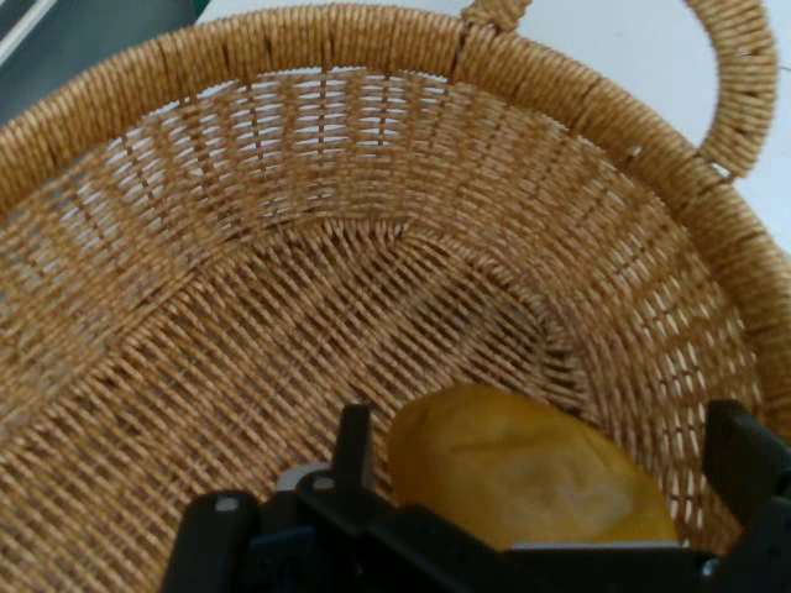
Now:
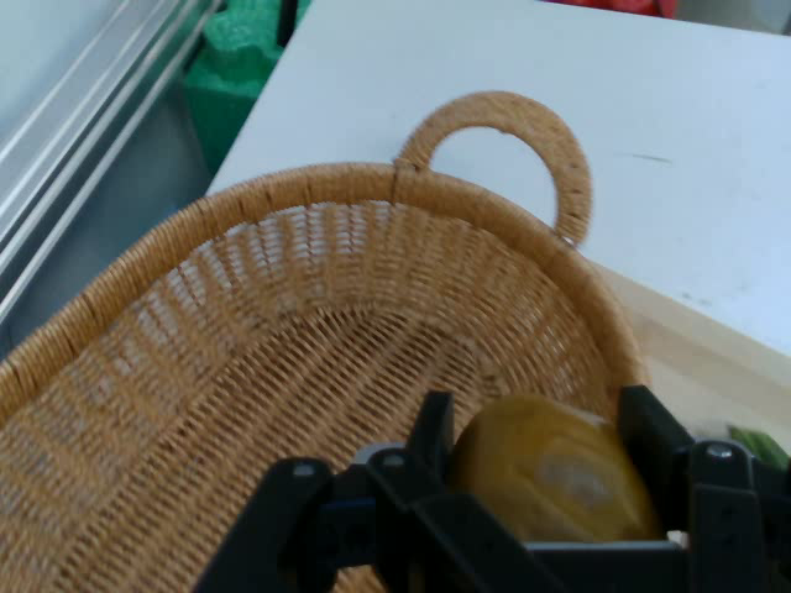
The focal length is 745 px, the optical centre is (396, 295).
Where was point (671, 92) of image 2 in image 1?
out of view
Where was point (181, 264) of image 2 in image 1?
[127, 133]
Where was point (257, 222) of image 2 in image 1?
[249, 84]
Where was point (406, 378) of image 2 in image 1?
[439, 341]
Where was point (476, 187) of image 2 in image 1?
[587, 70]
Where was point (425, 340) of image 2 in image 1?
[472, 288]
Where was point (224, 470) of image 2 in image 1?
[165, 447]
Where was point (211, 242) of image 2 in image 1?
[177, 105]
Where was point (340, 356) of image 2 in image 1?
[349, 297]
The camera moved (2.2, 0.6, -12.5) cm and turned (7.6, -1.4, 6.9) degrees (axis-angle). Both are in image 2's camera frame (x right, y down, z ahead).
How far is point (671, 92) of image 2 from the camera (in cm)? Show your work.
Same point in image 1: out of view, so can't triangulate
Depth by eye ≈ 56.0 cm
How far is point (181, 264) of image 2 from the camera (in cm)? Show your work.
Same point in image 1: (127, 133)
Lens distortion: small
Without the rotation = (127, 133) rotated by (-7.6, 1.4, -6.9) degrees = (141, 266)
Shift in x = 141 - 181 = -40 px
Pixels from centre = 141 - 396 = -255 px
Depth = (focal length * move right - pixels from centre * move ahead) / shift = (745 * 2.2 - (-255) * (-12.5)) / (-40) = (1639 - 3187.5) / (-40) = -1548.5 / (-40) = 38.7 cm
